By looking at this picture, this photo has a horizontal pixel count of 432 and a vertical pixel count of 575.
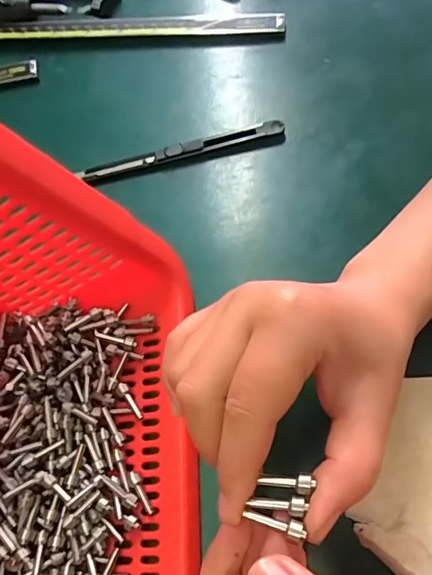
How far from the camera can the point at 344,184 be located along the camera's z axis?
30.8 cm

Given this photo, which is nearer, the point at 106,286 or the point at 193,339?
the point at 193,339

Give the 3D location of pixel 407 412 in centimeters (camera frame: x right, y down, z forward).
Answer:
(9.9, 6.5, 23.4)

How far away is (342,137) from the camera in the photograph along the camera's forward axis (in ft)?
1.05

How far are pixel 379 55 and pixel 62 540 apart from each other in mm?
361

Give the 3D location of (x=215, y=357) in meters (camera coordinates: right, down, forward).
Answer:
(0.000, 0.026, 0.171)

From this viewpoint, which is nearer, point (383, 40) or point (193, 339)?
point (193, 339)

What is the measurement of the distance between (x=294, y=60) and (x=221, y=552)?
0.32 m

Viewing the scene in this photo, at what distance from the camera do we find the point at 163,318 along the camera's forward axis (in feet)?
0.90

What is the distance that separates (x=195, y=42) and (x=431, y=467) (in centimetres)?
32.7

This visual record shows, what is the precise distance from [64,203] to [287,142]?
0.17 metres

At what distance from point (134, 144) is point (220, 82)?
0.08 meters

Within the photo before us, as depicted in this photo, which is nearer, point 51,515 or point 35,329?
point 51,515

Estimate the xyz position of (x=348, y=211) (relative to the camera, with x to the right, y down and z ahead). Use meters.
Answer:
(0.084, -0.046, 0.301)

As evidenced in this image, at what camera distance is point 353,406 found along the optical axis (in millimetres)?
169

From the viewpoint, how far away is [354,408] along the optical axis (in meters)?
0.17

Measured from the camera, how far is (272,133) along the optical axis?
0.32 metres

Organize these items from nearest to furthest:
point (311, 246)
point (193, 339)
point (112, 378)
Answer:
1. point (193, 339)
2. point (112, 378)
3. point (311, 246)

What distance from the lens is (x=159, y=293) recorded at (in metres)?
0.28

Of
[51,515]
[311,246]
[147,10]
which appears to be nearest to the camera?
[51,515]

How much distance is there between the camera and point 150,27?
1.219ft

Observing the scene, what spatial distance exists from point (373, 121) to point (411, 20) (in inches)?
3.59

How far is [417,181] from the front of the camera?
0.30 metres
